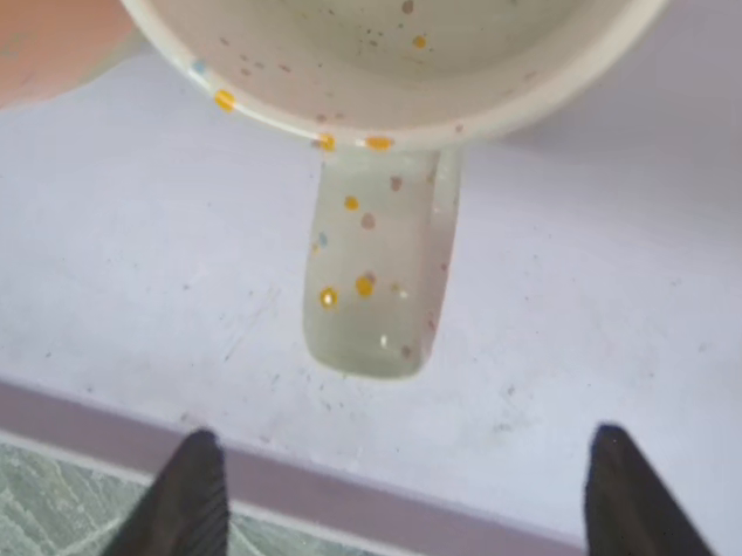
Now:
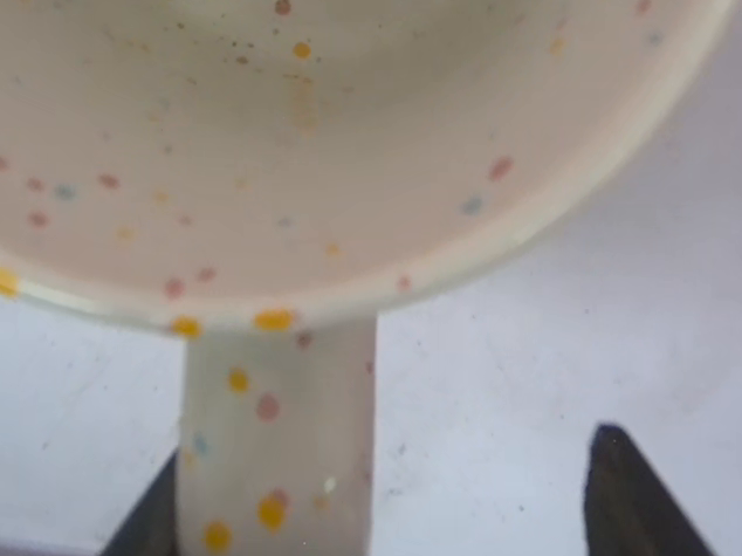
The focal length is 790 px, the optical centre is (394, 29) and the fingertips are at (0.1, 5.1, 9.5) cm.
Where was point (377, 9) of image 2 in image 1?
[480, 16]
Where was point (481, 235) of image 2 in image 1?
[510, 106]
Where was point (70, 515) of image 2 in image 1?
[242, 417]
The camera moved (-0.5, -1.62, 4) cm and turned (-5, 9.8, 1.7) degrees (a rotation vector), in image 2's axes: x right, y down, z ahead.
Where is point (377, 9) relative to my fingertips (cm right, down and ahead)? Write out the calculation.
Match in image 1: (480, 16)
Lens distortion: small
Without the rotation = (480, 16) rotated by (5, -9.8, -1.7) degrees = (343, -54)
Disparity in y = -54 - 9 = -63 px
Pixels from centre = -54 - 29 = -83 px
Depth = (focal length · move down - pixels from centre · move ahead) / disparity = (790 · (-1.62) - (-83) · 4) / (-63) = (-1279.8 - (-332)) / (-63) = -947.8 / (-63) = 15.0 cm
Right of the camera = (x - centre x) · depth / focal length = (377 - 394) · 15.0 / 790 = -0.3 cm
Down from the camera = (y - centre y) · depth / focal length = (9 - 29) · 15.0 / 790 = -0.4 cm
Offset = (right, down, depth) - fingertips = (-0.3, -0.4, 15.0) - (0.1, 5.1, 9.5) = (-0.4, -5.5, 5.5) cm
Between the fingers? no
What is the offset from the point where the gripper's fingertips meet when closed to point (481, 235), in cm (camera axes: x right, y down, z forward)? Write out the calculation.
Match in image 1: (510, 106)
Lens distortion: small
Without the rotation = (510, 106) rotated by (5, -9.8, -1.7) degrees = (375, 35)
Disparity in y = 35 - 235 = -200 px
Pixels from centre = 35 - 29 = 6 px
Depth = (focal length · move down - pixels from centre · move ahead) / disparity = (790 · (-1.62) - 6 · 4) / (-200) = (-1279.8 - 24) / (-200) = -1303.8 / (-200) = 6.5 cm
Right of the camera = (x - centre x) · depth / focal length = (481 - 394) · 6.5 / 790 = 0.7 cm
Down from the camera = (y - centre y) · depth / focal length = (235 - 29) · 6.5 / 790 = 1.7 cm
Offset = (right, down, depth) - fingertips = (0.7, 1.7, 6.5) - (0.1, 5.1, 9.5) = (0.6, -3.4, -3.0) cm
Between the fingers? no
